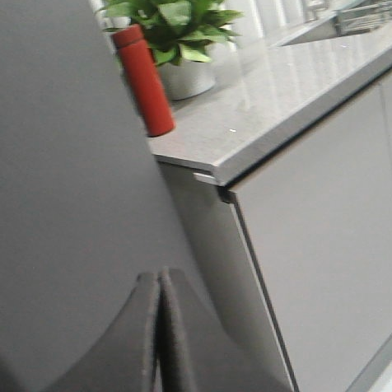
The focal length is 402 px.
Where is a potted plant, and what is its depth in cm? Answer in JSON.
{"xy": [179, 30], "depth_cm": 96.0}
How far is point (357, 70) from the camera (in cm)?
84.2
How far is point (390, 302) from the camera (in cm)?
113.4
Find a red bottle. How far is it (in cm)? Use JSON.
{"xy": [146, 80], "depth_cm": 86.0}
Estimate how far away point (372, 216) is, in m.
0.993
